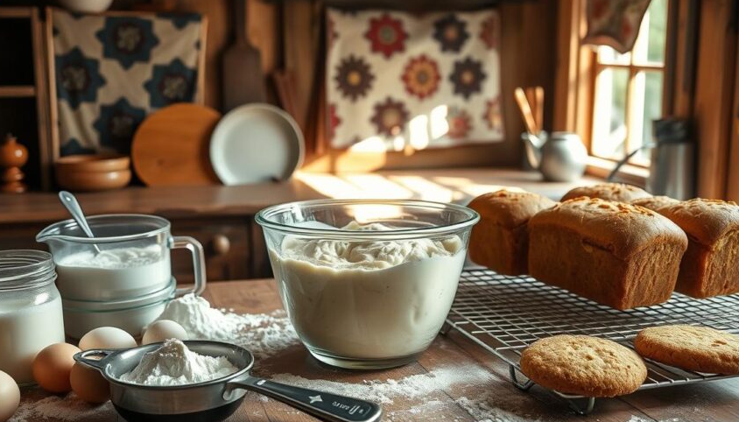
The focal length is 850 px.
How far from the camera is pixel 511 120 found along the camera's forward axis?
338 centimetres

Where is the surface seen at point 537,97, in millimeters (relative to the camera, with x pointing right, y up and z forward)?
(622, 420, 3147)

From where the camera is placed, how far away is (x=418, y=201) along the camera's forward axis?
132 centimetres

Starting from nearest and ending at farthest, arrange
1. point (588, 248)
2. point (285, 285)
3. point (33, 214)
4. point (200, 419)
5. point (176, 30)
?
1. point (200, 419)
2. point (285, 285)
3. point (588, 248)
4. point (33, 214)
5. point (176, 30)

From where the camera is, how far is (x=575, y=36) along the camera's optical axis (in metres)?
3.18

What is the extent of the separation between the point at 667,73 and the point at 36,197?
1.99 m

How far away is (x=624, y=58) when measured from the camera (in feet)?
9.62

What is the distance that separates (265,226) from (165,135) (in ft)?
6.17

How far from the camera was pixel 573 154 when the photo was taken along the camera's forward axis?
2.89 metres

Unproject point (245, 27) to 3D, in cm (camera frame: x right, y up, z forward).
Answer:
(-44, 65, 299)

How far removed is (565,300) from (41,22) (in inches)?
81.4

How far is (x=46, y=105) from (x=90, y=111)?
16cm

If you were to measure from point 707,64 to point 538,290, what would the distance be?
1.24 m

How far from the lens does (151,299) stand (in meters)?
1.26

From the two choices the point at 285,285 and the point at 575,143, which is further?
the point at 575,143

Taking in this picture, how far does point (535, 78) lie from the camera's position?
11.0ft

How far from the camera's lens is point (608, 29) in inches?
110

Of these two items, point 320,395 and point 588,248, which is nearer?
point 320,395

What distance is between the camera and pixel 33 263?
43.4 inches

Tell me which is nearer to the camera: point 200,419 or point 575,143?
point 200,419

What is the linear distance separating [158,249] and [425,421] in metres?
0.53

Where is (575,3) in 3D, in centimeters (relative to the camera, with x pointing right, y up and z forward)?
(77, 77, 316)

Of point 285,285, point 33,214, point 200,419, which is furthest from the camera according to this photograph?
point 33,214
